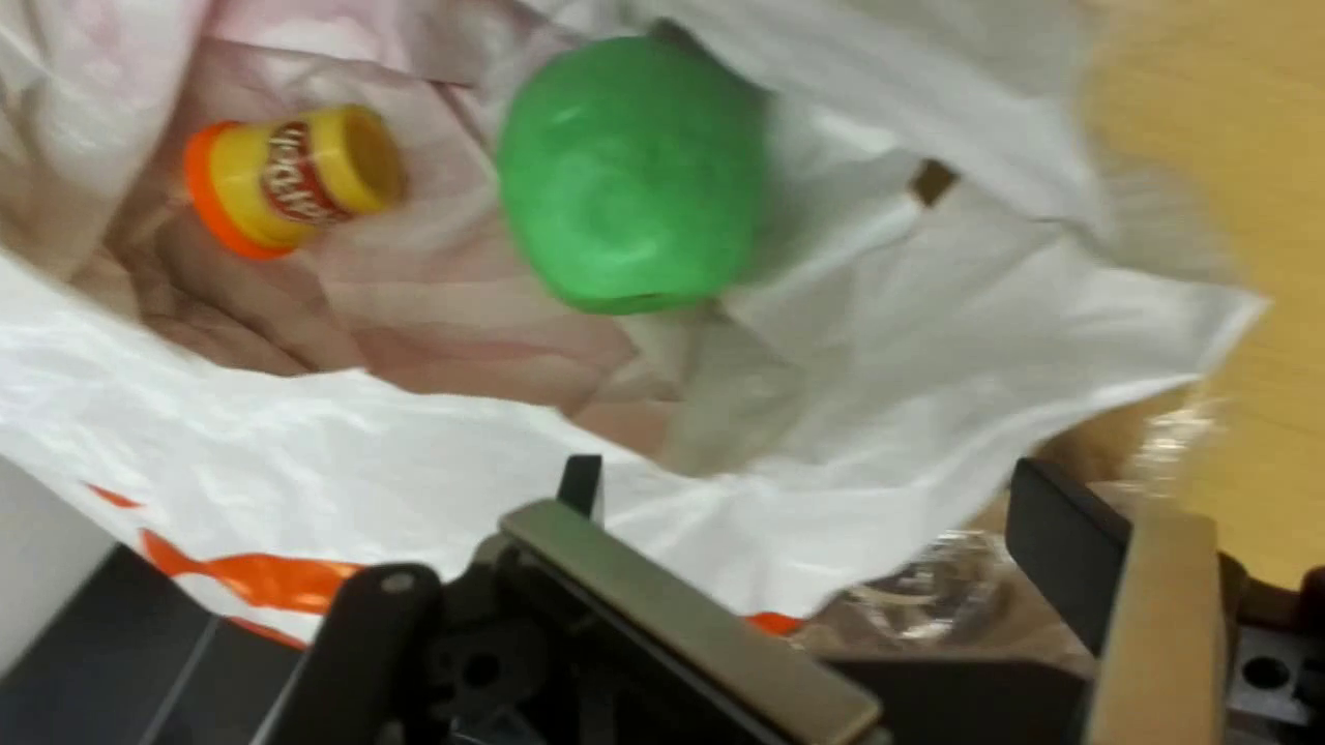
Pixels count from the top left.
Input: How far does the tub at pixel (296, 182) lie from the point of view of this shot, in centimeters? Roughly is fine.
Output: 26 centimeters
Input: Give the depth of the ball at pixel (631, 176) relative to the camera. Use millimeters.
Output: 193 millimeters
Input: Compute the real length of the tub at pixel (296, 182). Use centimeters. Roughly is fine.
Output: 7 centimeters
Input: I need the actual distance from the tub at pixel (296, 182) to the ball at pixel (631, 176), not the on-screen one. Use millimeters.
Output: 132 millimeters
